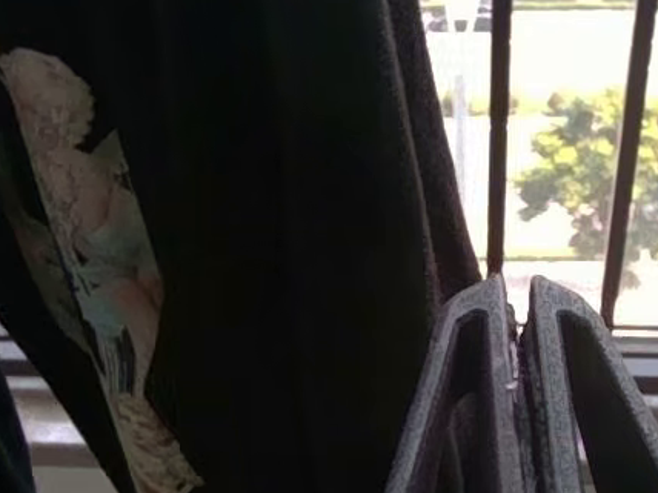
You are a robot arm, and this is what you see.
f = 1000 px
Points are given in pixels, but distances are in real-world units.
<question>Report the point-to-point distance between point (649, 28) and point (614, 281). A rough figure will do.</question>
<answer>29 cm</answer>
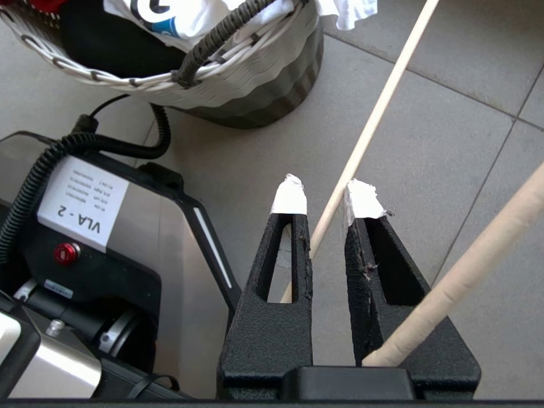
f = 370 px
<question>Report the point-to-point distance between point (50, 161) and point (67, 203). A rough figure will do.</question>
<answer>6 cm</answer>
